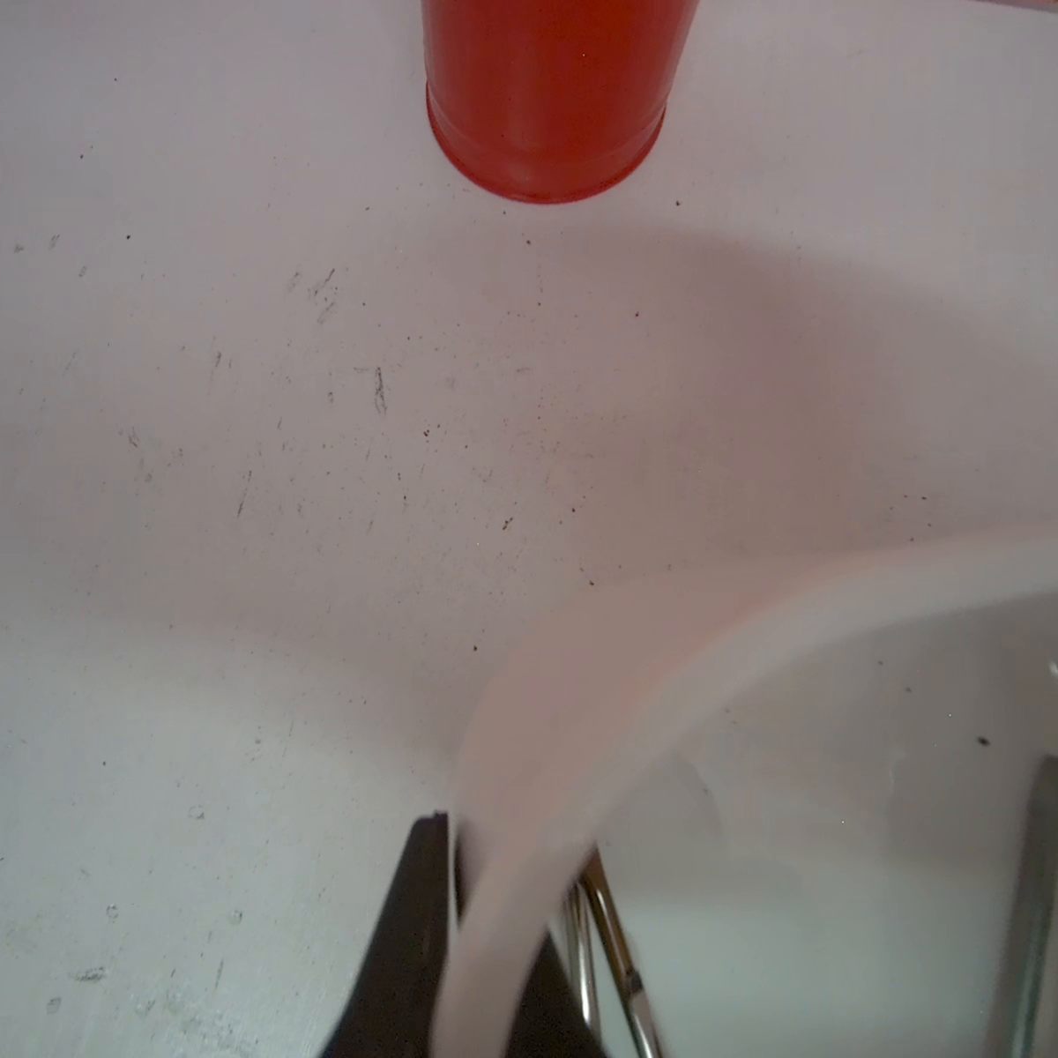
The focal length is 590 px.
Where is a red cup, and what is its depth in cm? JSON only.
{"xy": [548, 75], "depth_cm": 17.7}
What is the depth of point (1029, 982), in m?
0.156
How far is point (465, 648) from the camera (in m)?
0.184
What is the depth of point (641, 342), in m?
0.206
